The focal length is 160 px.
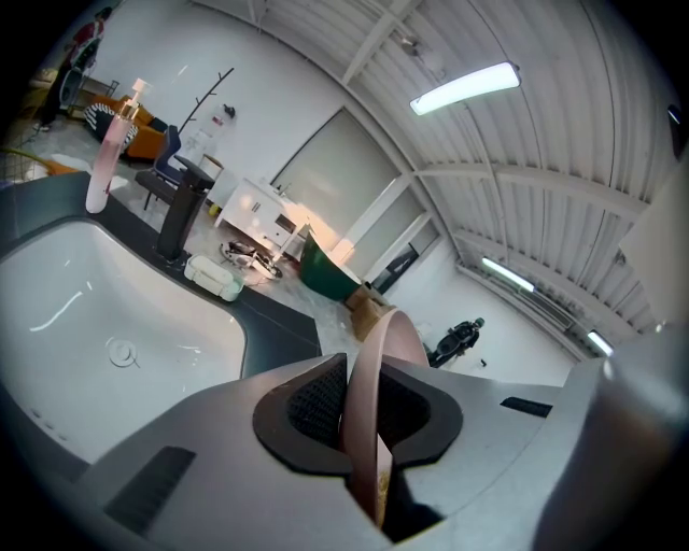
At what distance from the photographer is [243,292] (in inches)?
13.25

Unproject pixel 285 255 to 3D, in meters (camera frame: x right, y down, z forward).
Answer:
(-1.092, -0.330, 2.680)

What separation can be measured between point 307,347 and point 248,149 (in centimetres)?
275.9

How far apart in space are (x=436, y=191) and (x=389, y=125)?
1.483 meters

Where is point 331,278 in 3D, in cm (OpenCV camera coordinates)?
(-27.7, 5.1, 242.7)

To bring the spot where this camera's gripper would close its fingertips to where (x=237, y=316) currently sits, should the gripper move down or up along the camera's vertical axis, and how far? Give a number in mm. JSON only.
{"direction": "down", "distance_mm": 29}

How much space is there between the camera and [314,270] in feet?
7.494

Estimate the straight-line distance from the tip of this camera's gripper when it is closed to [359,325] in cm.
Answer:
236.4

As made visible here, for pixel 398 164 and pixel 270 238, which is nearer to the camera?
pixel 270 238

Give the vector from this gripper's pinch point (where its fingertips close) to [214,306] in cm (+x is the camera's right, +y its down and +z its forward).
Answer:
(-26.2, 0.6, 14.4)

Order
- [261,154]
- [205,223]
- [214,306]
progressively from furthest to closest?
[261,154] → [205,223] → [214,306]

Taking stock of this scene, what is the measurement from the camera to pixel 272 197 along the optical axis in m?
1.804

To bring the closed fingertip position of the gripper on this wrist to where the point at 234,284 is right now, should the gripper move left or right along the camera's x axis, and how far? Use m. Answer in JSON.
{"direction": "left", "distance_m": 0.248}

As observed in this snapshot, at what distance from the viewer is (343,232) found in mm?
2974

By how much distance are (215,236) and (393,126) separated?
298.7cm

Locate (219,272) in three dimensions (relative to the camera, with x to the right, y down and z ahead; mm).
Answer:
(-259, -4, 275)

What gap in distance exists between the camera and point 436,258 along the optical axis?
3.840m

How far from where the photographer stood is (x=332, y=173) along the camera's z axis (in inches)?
95.23

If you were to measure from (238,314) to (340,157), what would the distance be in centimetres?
286.6

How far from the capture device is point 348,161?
240.1cm

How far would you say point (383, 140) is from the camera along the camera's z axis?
2312 millimetres

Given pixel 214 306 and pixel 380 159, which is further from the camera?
pixel 380 159

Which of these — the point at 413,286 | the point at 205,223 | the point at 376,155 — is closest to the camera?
the point at 205,223

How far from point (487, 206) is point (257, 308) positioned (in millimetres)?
3206

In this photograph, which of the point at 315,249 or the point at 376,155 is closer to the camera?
the point at 315,249

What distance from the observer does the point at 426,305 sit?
4.469 meters

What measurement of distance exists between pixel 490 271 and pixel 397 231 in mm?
2765
